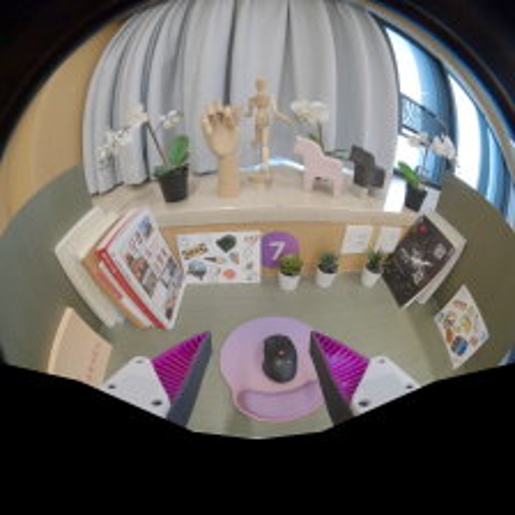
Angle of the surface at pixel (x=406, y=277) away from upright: 27°
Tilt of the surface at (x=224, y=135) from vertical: 4°
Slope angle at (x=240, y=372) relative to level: 1°
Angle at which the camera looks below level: 39°
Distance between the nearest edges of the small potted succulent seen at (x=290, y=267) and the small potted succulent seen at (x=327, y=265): 4.4 centimeters
